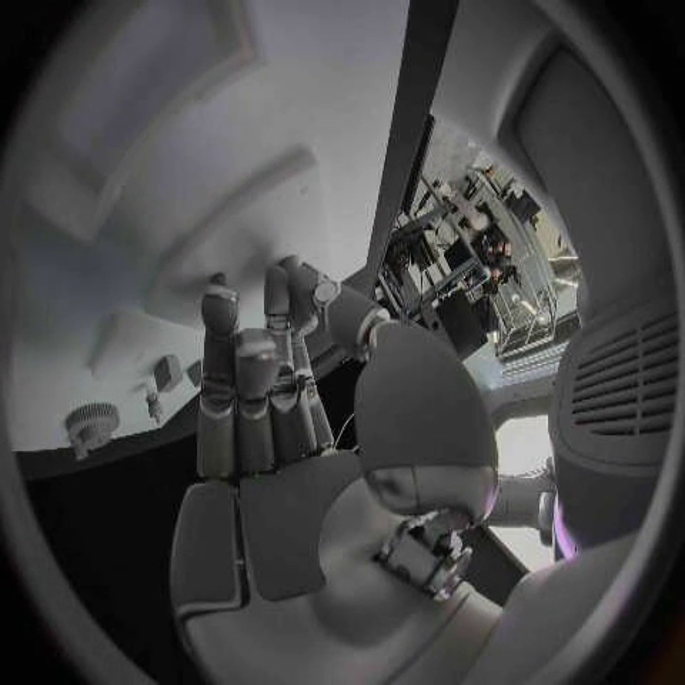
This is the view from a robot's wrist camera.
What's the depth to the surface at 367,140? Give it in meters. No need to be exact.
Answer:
about 0.08 meters
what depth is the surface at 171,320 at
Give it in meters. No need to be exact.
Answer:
about 0.09 meters
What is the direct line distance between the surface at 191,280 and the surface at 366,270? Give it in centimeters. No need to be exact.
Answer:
about 21 centimeters
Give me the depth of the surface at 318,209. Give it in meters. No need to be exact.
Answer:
about 0.11 meters
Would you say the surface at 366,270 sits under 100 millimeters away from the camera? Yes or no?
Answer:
no
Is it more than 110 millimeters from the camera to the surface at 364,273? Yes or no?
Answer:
yes
